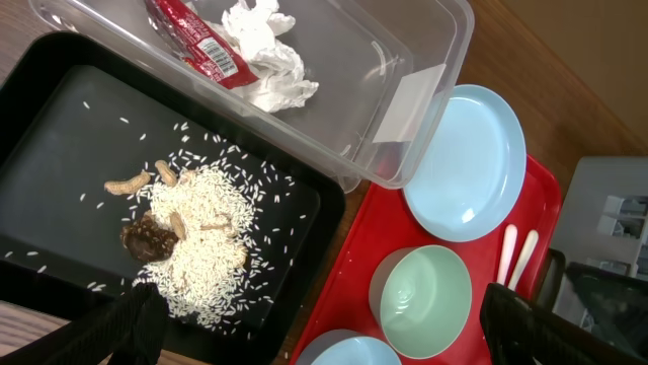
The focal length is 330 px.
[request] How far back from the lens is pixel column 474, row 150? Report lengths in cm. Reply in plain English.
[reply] The estimated depth of pixel column 474, row 150 from the camera is 41.1cm.
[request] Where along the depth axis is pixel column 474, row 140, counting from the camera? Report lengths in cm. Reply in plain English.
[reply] Pixel column 474, row 140 is at a depth of 41.1cm.
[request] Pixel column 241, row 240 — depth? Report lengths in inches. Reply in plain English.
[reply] Pixel column 241, row 240 appears at a camera distance of 12.3in.
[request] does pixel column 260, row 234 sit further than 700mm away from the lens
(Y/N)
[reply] N.
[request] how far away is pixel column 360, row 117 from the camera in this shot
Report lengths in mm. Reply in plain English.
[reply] Relative to the camera, pixel column 360, row 117 sits at a depth of 360mm.
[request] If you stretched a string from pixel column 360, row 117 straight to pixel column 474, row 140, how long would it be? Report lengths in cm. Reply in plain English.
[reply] From pixel column 360, row 117 to pixel column 474, row 140 it is 15.8cm.
